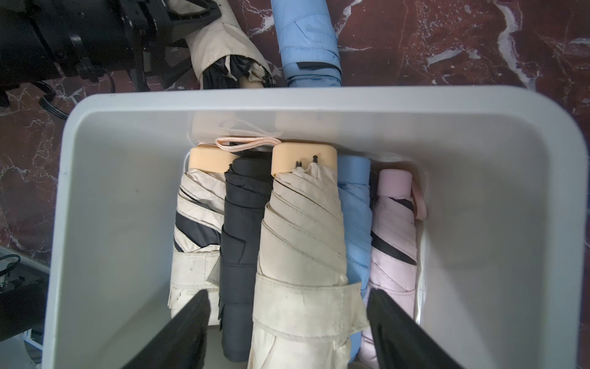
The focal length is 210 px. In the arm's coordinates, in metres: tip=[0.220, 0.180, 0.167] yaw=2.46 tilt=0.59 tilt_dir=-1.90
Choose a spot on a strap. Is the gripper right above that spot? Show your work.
Strap: pixel (304, 306)
Going straight down, the gripper lands at: (304, 272)
Error right in the image: about 0.000 m
Error up in the image: about -0.019 m
Image right, in the arm's axes = (cos(yaw), sin(yaw)) = (cos(2.46), sin(2.46)) = (-0.777, 0.630)
Image up, in the arm's axes = (-sin(yaw), cos(yaw)) = (-0.630, -0.777)
Move = error right * image right + error up * image up = 0.000 * (-0.777, 0.630) + (-0.019) * (-0.630, -0.777) = (0.012, 0.015) m
Target = tip + move = (0.220, 0.180) + (0.012, 0.015) = (0.232, 0.195) m
Distance to move = sqrt(0.012^2 + 0.015^2) = 0.019 m
Lined up (within 0.02 m)? 0.019 < 0.02, so yes
